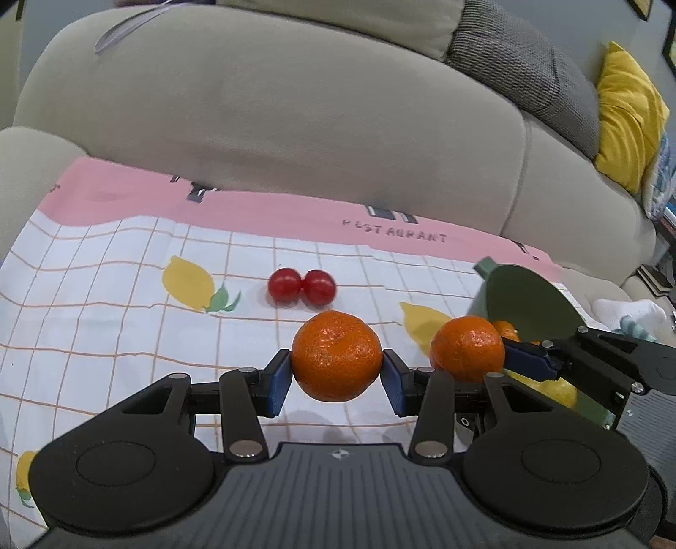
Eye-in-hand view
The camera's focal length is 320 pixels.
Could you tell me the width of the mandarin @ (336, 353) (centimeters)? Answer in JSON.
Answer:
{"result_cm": 4.0}
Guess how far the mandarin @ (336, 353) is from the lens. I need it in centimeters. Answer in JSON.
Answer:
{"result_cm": 13.1}
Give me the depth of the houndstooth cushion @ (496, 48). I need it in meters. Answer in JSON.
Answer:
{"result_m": 0.429}
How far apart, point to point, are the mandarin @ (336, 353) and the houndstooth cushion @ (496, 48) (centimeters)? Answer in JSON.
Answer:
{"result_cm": 64.4}
